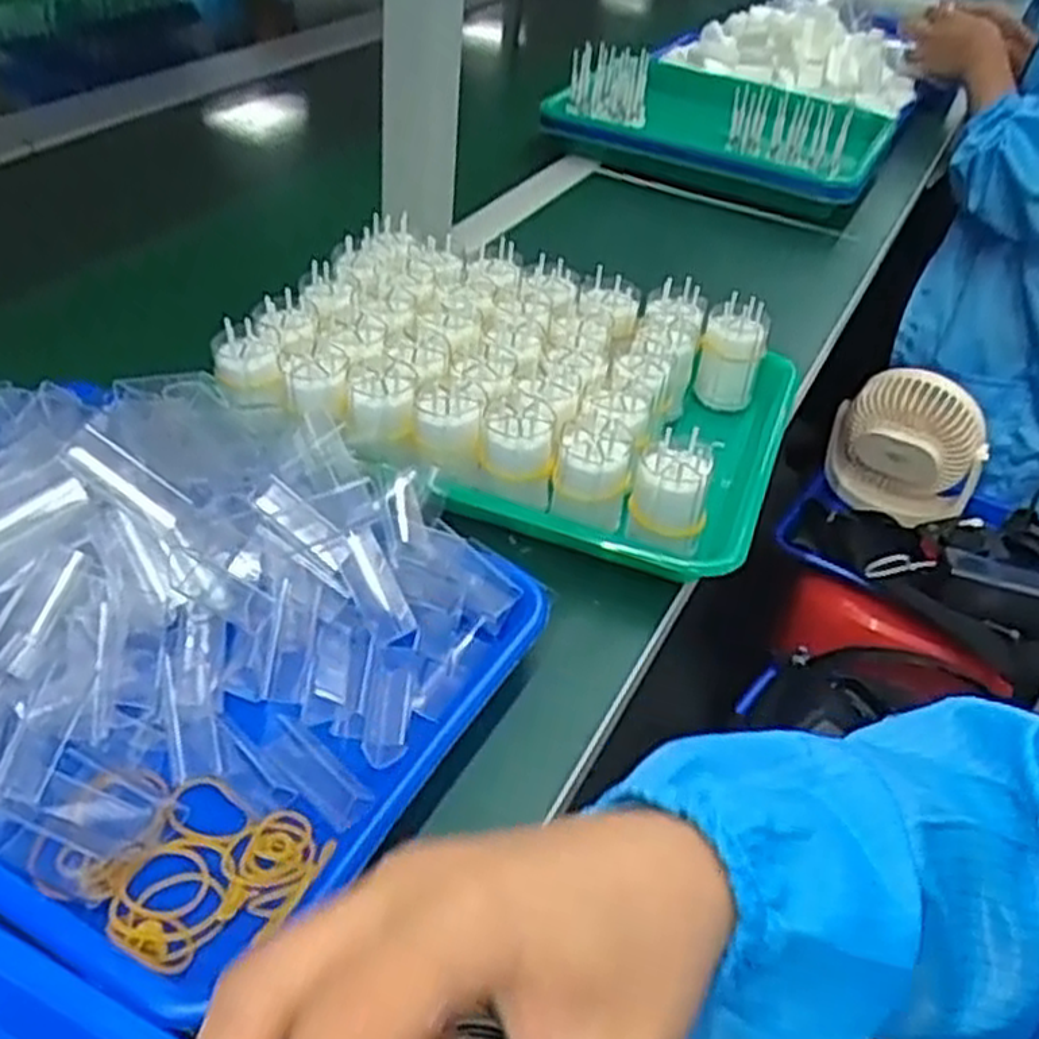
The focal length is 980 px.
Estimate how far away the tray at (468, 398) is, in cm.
61.2
